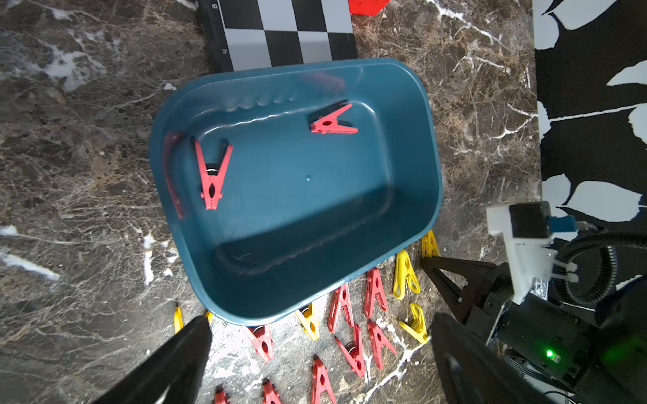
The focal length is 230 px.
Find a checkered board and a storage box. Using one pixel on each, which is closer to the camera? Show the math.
Checkered board: pixel (280, 31), depth ≈ 20.1 cm
Storage box: pixel (297, 209), depth ≈ 23.9 cm
Depths: 20.1 < 23.9
Closer to the camera: checkered board
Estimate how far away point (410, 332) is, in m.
0.304
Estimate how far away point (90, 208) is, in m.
0.171
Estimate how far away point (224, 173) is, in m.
0.197
